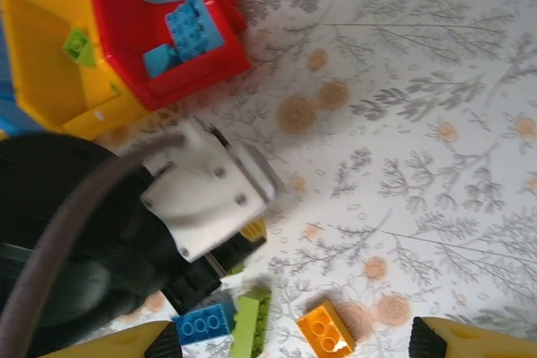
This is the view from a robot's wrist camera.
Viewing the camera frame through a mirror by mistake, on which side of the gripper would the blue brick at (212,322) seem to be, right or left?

right

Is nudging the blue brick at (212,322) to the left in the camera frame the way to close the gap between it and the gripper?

no

